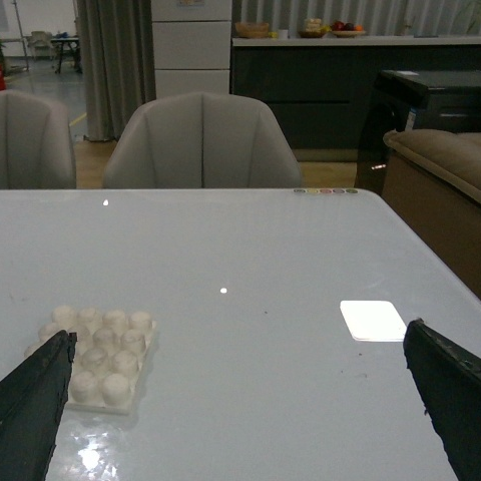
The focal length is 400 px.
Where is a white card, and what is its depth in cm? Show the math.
Pixel: (373, 320)
Endpoints: (345, 321), (403, 321)
Size in pixels = 403 - 345 = 58 px
True size ≈ 7.5 cm
Distance = focal length * true size / size in pixels = 400 * 7.5 / 58 = 51.7 cm
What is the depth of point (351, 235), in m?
0.708
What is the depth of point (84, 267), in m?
0.627
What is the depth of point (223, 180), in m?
1.020
